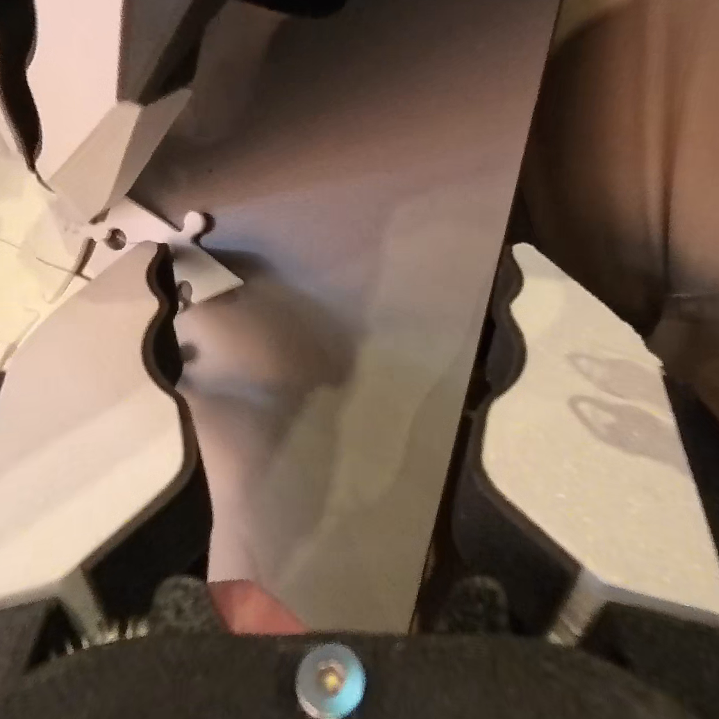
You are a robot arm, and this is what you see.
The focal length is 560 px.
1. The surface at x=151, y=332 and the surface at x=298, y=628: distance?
approx 82 mm
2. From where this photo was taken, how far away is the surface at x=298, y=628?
That's 138 mm.
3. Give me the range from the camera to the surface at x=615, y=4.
Roughly 136 mm.
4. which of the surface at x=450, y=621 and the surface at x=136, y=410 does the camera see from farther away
the surface at x=136, y=410
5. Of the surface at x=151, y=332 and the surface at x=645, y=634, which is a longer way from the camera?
The surface at x=151, y=332 is deeper.
